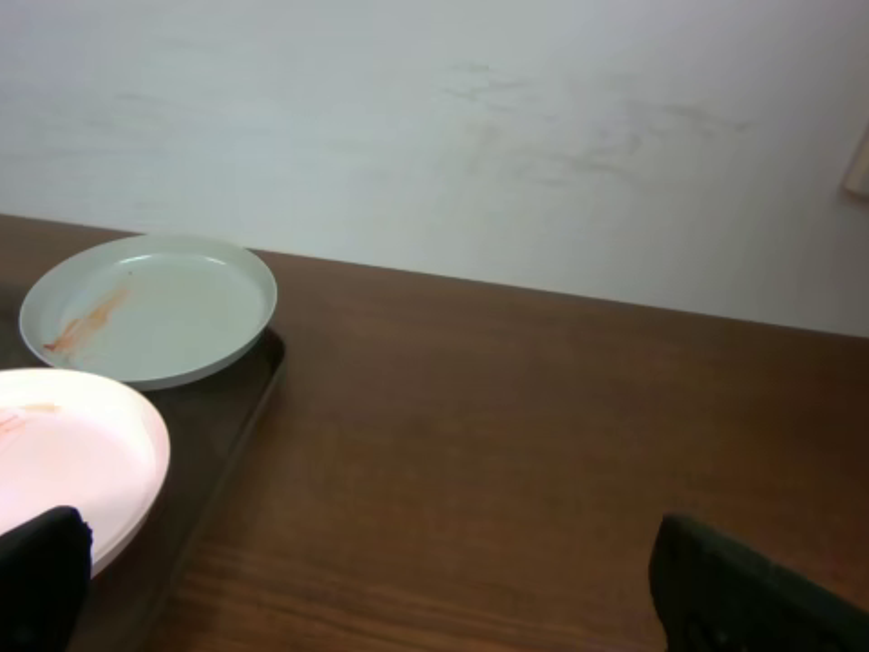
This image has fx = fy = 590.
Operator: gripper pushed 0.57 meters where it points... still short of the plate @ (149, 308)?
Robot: No
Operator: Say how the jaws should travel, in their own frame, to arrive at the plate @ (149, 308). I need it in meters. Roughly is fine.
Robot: Left by 0.19 meters / down by 0.12 meters / forward by 0.39 meters
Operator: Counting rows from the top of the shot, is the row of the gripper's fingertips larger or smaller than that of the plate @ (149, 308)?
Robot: Larger
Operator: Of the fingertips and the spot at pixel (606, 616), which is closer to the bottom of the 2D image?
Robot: The spot at pixel (606, 616)
